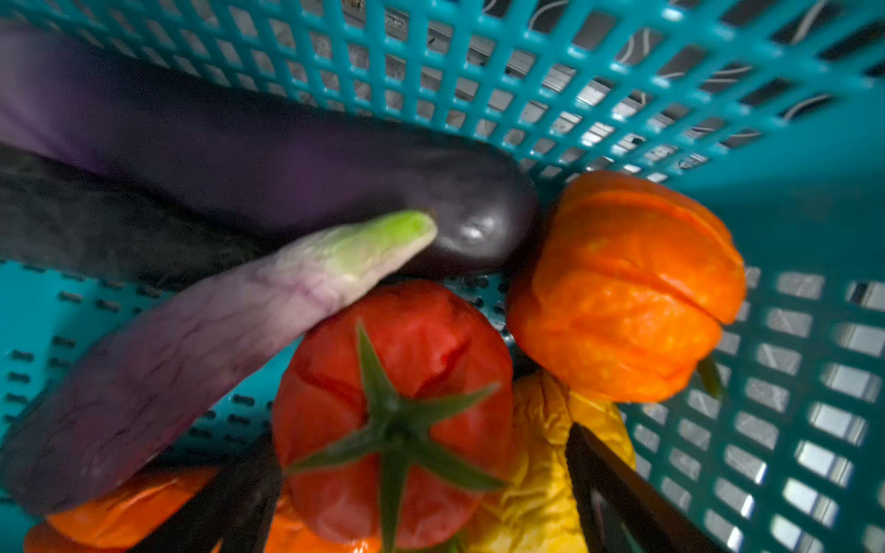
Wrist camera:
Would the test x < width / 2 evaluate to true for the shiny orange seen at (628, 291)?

no

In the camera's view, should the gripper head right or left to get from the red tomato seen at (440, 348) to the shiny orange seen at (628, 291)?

right

